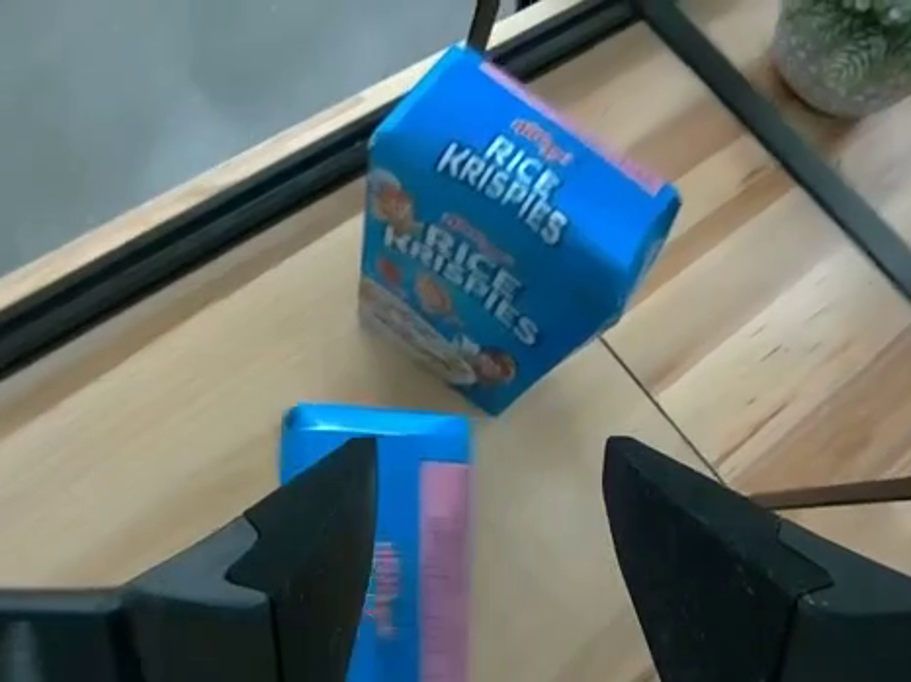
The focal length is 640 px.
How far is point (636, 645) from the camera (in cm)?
28.8
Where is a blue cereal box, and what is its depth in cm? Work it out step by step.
Pixel: (519, 223)
Opposite edges: (370, 156), (612, 322)
Span in the image = sqrt((612 - 370)^2 + (322 - 156)^2) = 293 px
Actual span: about 7.6 cm
Depth = focal length * actual span / span in the image = 640 * 7.6 / 293 = 16.6 cm
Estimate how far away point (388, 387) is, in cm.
26.0
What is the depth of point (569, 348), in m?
0.183
